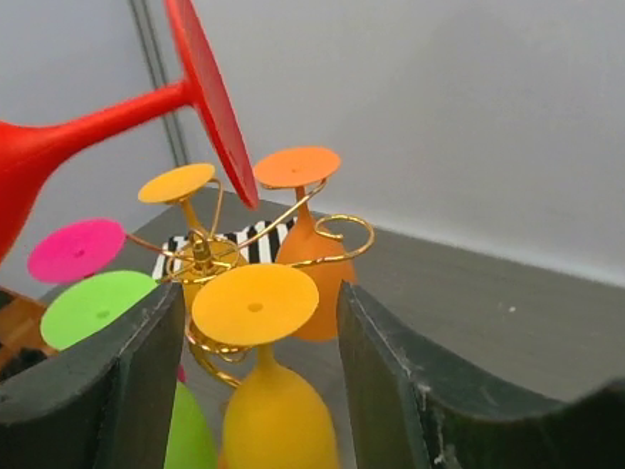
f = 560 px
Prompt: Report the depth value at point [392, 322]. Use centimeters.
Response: 11 centimeters.

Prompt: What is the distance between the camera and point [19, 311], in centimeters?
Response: 87 centimeters.

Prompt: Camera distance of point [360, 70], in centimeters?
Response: 88 centimeters.

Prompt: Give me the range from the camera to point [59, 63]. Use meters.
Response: 0.95 meters.

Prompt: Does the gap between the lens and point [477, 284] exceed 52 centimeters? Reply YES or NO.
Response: YES.

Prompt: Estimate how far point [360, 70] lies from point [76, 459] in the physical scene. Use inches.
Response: 34 inches.

